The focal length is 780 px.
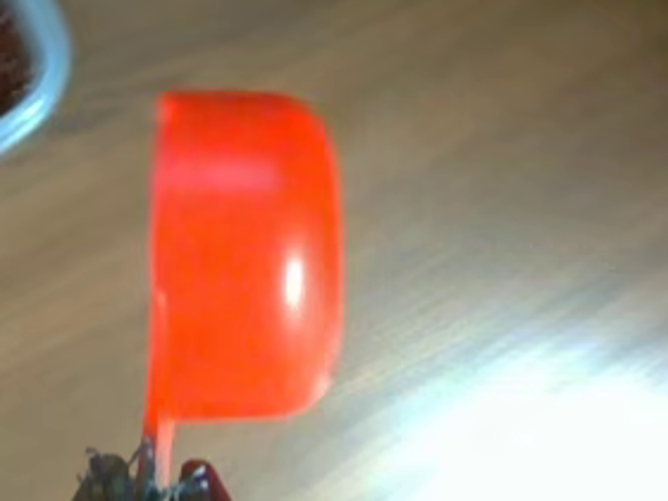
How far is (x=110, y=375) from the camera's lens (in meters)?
0.390

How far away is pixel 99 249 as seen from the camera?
395 millimetres

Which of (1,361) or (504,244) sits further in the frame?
(504,244)

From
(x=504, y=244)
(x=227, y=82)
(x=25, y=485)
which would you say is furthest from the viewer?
(x=504, y=244)

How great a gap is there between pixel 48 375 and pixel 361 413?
0.537ft

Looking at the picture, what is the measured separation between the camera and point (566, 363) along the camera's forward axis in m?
0.449

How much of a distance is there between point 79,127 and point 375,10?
17.8 cm

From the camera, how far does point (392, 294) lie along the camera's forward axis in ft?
1.410

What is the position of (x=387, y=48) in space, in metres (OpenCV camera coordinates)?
(0.028, -0.113, 0.444)

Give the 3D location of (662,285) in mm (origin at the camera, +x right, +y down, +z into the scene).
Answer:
(172, 18, 466)

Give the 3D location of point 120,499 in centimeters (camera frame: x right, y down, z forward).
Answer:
(-2.2, 2.5, 7.7)

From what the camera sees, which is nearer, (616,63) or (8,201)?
(8,201)

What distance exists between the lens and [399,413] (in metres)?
0.424

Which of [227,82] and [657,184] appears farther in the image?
[657,184]

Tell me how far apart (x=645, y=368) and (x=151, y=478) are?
41.8 cm

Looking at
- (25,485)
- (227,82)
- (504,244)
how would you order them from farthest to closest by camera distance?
(504,244)
(227,82)
(25,485)

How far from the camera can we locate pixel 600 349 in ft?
1.489

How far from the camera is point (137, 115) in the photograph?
40.6cm

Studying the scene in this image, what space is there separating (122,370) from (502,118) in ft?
0.818

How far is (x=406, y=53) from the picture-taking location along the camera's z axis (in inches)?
17.55

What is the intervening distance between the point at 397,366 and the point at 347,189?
0.097 m

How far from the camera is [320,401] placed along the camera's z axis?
16.33 inches

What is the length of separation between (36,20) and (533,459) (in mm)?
334
